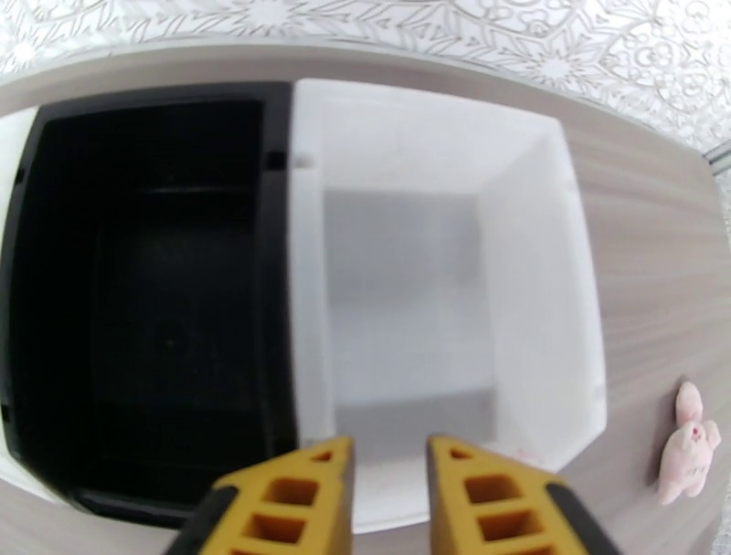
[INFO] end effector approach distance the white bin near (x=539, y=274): 0.087 m
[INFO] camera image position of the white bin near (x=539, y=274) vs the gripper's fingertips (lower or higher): Higher
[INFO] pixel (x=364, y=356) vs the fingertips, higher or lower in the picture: Higher
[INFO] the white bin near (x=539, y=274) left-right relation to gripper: Right
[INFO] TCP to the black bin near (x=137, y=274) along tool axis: 0.085 m
